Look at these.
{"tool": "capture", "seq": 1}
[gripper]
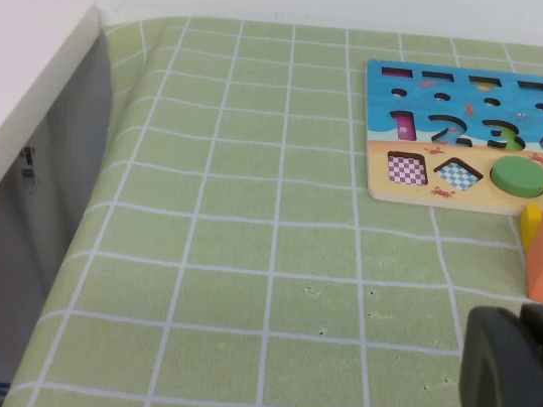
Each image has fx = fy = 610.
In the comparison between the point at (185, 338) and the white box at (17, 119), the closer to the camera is the point at (185, 338).
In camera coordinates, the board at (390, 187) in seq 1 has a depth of 401mm.
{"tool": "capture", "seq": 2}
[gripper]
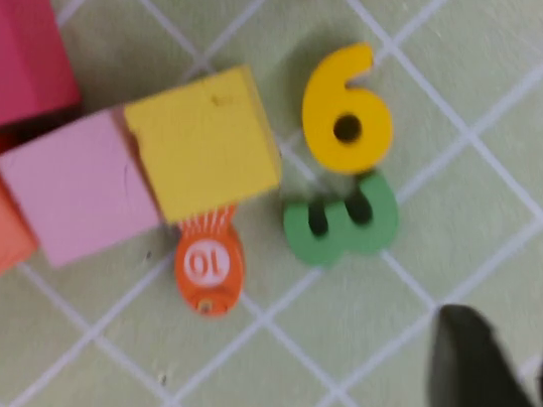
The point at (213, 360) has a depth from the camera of 219mm.
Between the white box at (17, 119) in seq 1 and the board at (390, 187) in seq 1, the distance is 272mm.
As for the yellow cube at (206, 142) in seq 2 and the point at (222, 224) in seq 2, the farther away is the point at (222, 224) in seq 2.
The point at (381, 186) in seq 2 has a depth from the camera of 192mm.
